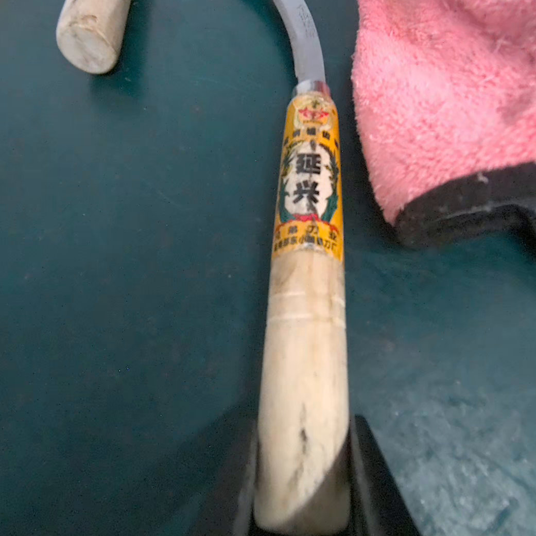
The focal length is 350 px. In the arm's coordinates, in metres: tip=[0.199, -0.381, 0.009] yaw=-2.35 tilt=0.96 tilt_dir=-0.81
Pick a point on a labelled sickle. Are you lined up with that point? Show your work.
Labelled sickle: at (305, 356)
Where the gripper would land if it went straight down: (301, 445)
Gap right in the image ≈ -0.001 m
Gap up in the image ≈ 0.016 m
Image right, in the arm's axes = (cos(yaw), sin(yaw)) = (cos(-2.35), sin(-2.35)) = (-0.703, -0.711)
Image up, in the arm's axes = (-sin(yaw), cos(yaw)) = (0.711, -0.703)
Move = gap right × image right + gap up × image up = -0.001 × (-0.703, -0.711) + 0.016 × (0.711, -0.703) = (0.012, -0.011) m
Target = tip + move = (0.199, -0.381) + (0.012, -0.011) = (0.211, -0.392) m
Distance to move = √(0.012² + (-0.011)²) = 0.016 m
Lined up (within 0.02 m)? 0.016 < 0.02, so yes
